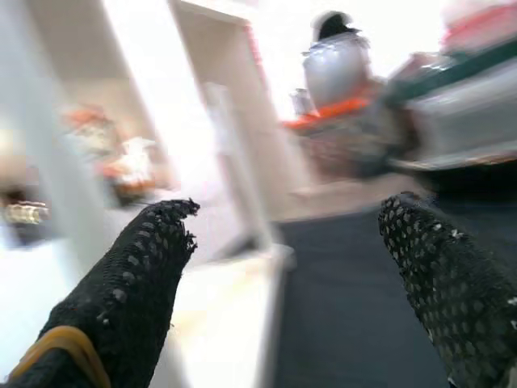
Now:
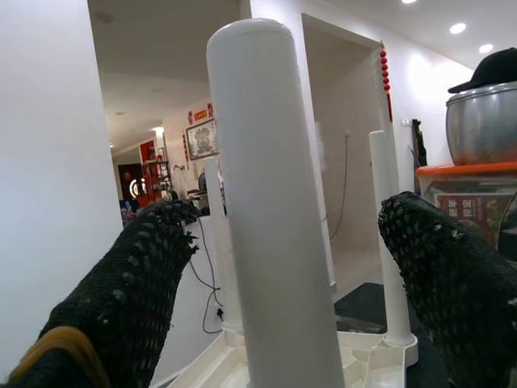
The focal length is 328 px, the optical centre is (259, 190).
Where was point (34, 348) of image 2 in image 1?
on the gripper
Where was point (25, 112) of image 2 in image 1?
out of view
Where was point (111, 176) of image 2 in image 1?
out of view
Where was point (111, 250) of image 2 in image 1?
on the gripper
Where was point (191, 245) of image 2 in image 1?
on the gripper
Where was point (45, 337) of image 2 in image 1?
on the gripper
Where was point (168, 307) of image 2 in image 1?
on the gripper
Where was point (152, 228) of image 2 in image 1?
on the gripper
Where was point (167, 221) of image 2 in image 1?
on the gripper
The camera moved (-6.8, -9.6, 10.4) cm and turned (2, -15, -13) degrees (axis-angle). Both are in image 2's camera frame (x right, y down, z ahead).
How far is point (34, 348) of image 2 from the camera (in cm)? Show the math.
Match in image 1: it moves with the camera, so can't triangulate
Estimated depth ≈ 5.1 cm
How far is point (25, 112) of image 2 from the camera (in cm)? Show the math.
Match in image 1: out of view, so can't triangulate
Estimated depth ≈ 83.2 cm
